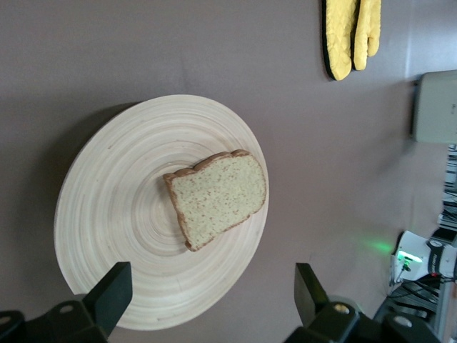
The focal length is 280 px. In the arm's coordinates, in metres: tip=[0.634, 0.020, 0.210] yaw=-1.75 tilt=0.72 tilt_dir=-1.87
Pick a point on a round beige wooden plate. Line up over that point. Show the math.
Round beige wooden plate: pixel (116, 214)
Going straight down, the gripper lands at: (105, 208)
Gap right in the image ~ 0.014 m
Gap up in the image ~ -0.012 m
Image right, in the arm's axes = (cos(yaw), sin(yaw)) = (cos(-1.75), sin(-1.75)) = (-0.178, -0.984)
Image up, in the arm's axes = (-sin(yaw), cos(yaw)) = (0.984, -0.178)
Move = gap right * image right + gap up * image up = 0.014 * (-0.178, -0.984) + (-0.012) * (0.984, -0.178) = (-0.014, -0.012) m
Target = tip + move = (0.634, 0.020) + (-0.014, -0.012) = (0.620, 0.008) m
Length of the move = sqrt((-0.014)**2 + (-0.012)**2) = 0.018 m
Lined up to begin with (within 0.02 m)? 0.018 < 0.02, so yes
